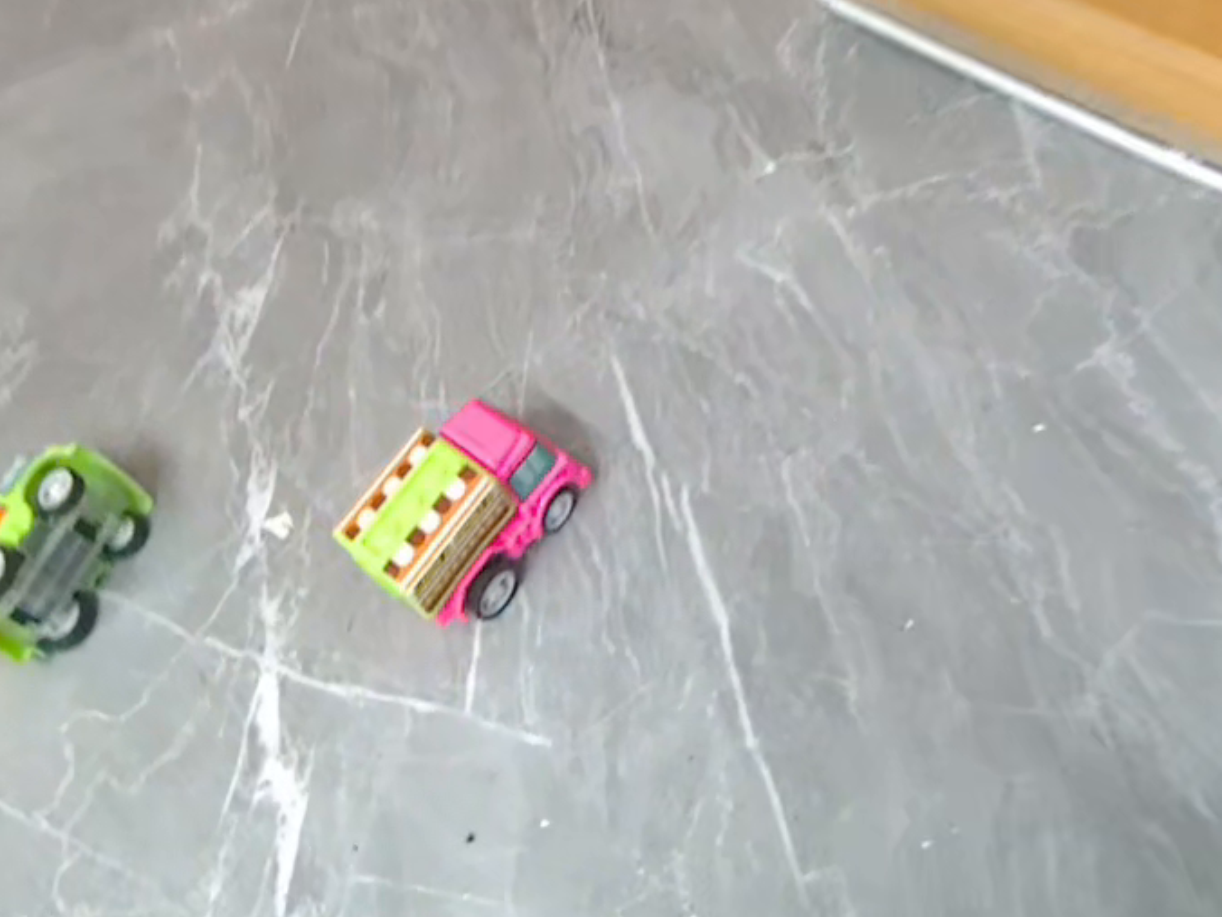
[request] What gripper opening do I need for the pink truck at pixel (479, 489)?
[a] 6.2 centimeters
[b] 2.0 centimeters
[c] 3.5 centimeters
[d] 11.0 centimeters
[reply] c
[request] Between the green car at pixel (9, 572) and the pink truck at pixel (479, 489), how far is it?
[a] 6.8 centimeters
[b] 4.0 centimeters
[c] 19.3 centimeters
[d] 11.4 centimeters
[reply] d
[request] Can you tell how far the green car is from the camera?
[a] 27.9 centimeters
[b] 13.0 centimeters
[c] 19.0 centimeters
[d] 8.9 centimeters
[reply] a
